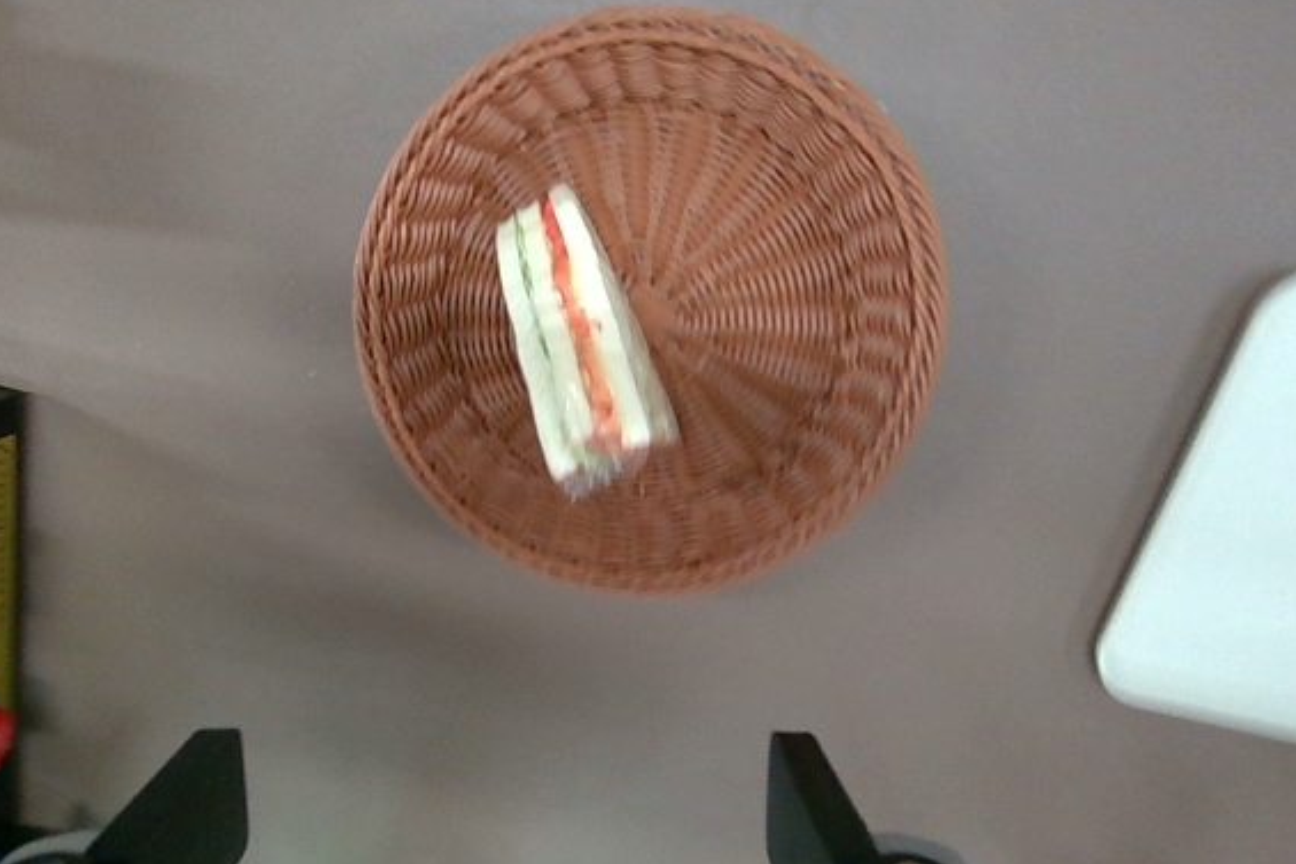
> teleop here, will the round reddish-brown basket fit between the pads at 0.4 meters open?
Yes
> Where along the depth axis is the sandwich, counting from the camera?
0.404 meters
> I'm curious how wide the sandwich is.
0.059 meters
> Estimate depth: the cream-white tray.
0.519 meters
> Depth reading at the round reddish-brown basket?
0.462 meters
